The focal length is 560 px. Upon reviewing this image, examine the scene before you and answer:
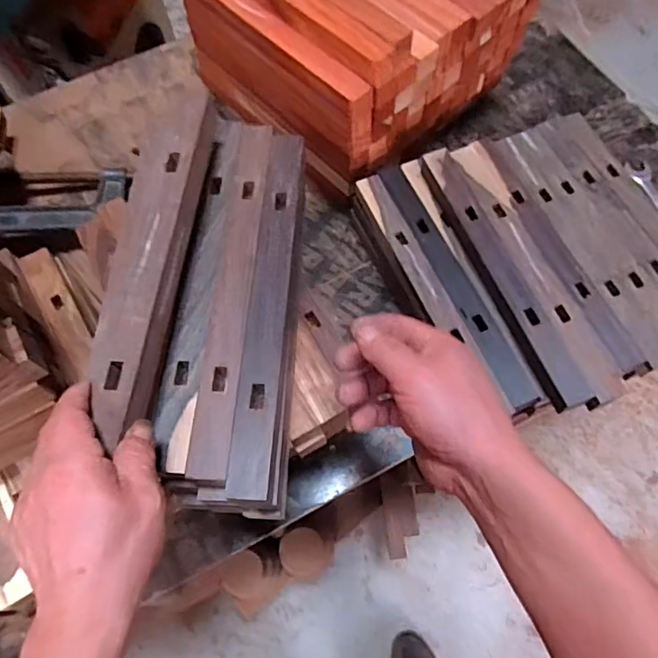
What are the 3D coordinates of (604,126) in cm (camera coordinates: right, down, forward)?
(39.4, -28.9, 79.8)

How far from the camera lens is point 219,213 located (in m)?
0.49

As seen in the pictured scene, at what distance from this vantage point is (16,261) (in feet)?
1.94

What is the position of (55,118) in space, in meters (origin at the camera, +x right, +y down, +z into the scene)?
(-0.412, -0.317, 0.844)

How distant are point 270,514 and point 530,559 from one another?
0.20 metres

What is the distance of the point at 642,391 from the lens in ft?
4.43

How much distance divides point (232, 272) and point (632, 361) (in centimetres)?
40.6

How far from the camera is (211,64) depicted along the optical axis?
0.80 meters

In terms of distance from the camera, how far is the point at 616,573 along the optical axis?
289 mm

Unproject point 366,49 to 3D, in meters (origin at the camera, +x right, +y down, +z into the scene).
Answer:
(0.037, -0.280, 0.560)

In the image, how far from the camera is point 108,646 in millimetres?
294

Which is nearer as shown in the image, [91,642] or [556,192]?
[91,642]

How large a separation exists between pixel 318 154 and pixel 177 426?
448 mm

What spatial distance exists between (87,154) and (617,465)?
126.7 cm

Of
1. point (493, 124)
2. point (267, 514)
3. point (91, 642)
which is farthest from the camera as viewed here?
point (493, 124)

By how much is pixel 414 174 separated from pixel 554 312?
0.24 meters

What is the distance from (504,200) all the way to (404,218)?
115 mm

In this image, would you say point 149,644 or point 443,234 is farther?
point 149,644

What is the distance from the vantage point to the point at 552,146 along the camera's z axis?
2.241 feet

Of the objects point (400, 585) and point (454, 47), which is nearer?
point (454, 47)

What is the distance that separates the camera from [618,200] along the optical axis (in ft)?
2.11

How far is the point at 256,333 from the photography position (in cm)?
43.9

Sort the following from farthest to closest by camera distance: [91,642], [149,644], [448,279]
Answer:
[149,644], [448,279], [91,642]
